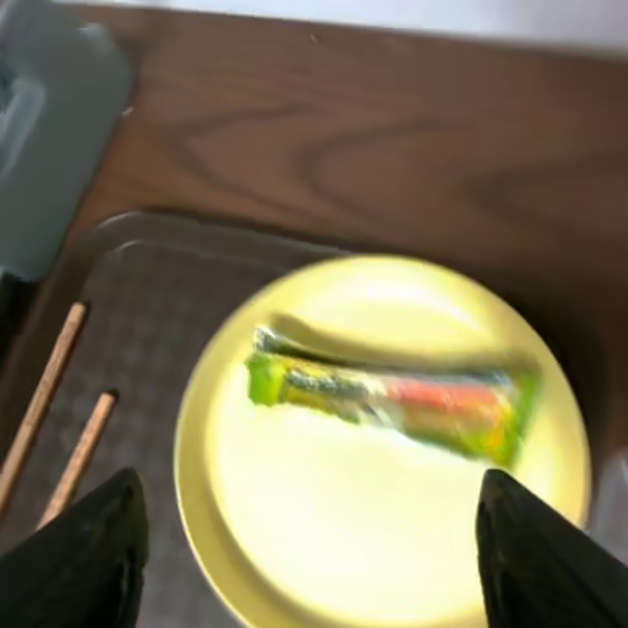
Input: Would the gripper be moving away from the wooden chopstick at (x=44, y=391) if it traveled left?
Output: No
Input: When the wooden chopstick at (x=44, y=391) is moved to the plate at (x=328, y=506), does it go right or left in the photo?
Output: Right
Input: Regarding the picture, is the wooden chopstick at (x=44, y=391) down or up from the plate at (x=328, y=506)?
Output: Up
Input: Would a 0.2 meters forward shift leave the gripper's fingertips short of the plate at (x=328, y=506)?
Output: No
